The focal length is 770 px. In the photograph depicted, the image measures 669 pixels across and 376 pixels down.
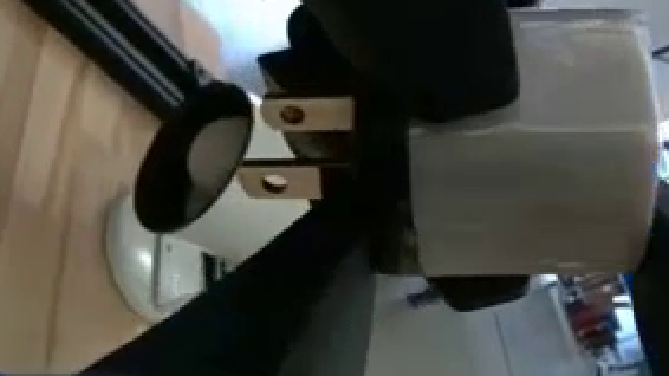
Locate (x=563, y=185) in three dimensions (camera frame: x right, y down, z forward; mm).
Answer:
(26, 0, 87)

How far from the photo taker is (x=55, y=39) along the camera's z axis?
574 mm

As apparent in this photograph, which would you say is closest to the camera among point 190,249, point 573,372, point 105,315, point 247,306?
point 247,306

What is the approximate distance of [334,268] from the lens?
8.0 centimetres

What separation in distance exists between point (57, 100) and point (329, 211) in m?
0.503

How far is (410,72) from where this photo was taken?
8.6 cm

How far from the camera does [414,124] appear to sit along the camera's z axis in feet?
0.288

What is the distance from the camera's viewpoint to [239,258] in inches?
21.30

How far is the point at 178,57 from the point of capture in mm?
683

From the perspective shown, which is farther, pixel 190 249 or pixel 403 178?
pixel 190 249

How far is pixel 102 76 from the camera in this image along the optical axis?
0.614 metres

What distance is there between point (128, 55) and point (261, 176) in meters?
0.540

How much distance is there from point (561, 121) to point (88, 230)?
495 millimetres

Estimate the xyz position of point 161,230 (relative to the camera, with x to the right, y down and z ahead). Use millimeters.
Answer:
(-105, 25, 503)

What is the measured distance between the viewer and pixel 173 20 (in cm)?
73.3

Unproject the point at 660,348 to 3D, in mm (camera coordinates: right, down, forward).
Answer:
(39, 19, 91)

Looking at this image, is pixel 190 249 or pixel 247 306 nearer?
pixel 247 306

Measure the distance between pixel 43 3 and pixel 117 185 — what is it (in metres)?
0.139

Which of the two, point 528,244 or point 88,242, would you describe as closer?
point 528,244

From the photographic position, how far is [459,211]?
0.303ft

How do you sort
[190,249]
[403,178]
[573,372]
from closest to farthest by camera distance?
[403,178], [190,249], [573,372]

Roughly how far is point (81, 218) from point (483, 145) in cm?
48.9

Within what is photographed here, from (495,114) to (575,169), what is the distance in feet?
0.036
